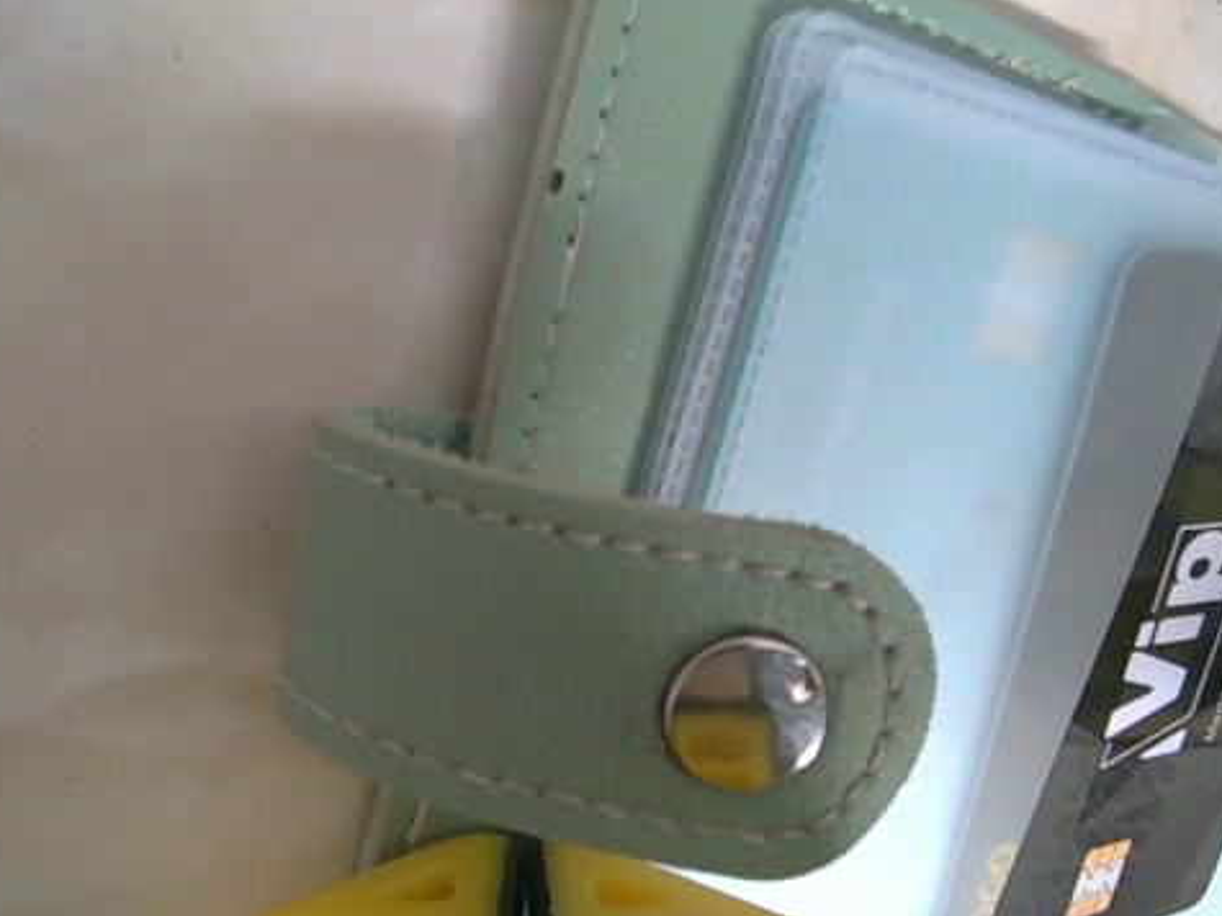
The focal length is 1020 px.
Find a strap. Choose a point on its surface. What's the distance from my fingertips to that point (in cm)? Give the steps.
Where the fingertips would meet: pixel (529, 887), depth ≈ 9.4 cm
Strap: pixel (495, 623), depth ≈ 6.2 cm
Forward = object depth - fingertip depth = 6.2 - 9.4 = -3.2 cm
Right of the fingertips ≈ -0.2 cm
Down from the fingertips ≈ -2.8 cm
Straight-line distance = √(forward² + right² + down²) = √((-3.2)² + (-0.2)² + (-2.8)²) = 4.3 cm
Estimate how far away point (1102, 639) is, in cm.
10.9
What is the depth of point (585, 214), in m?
0.074
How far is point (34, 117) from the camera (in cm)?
6.3
